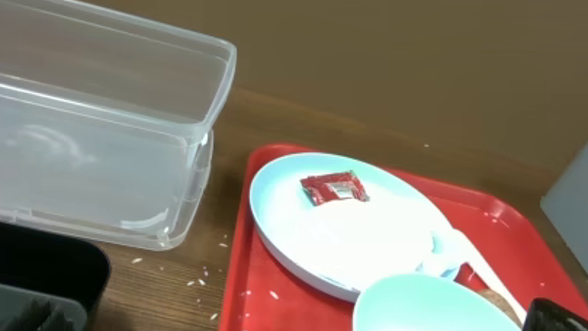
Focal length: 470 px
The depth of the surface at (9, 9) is 418 mm.
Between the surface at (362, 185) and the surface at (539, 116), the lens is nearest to the surface at (362, 185).
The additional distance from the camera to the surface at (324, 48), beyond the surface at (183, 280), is 266 mm.
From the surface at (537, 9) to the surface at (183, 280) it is 510 mm.
